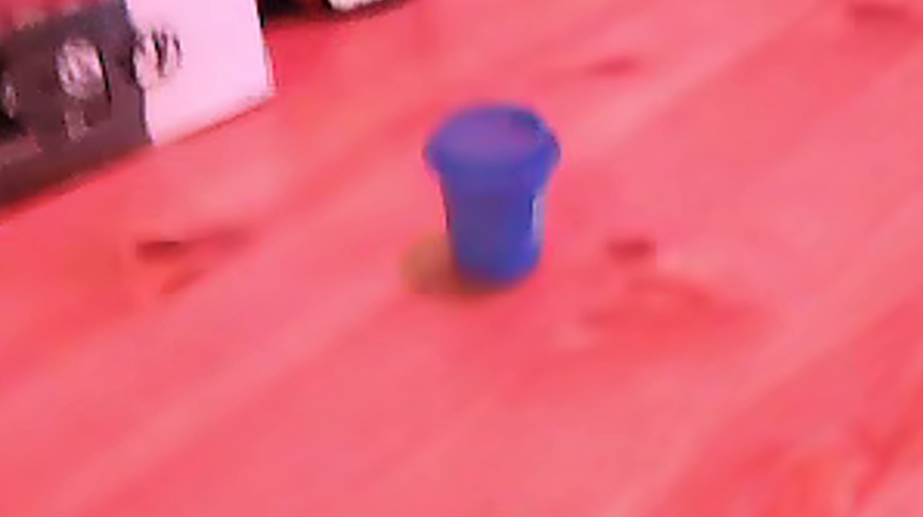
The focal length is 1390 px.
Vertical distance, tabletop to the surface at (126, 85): 2.5 cm
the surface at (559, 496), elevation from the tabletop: 0.0 cm
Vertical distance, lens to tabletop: 23.7 cm
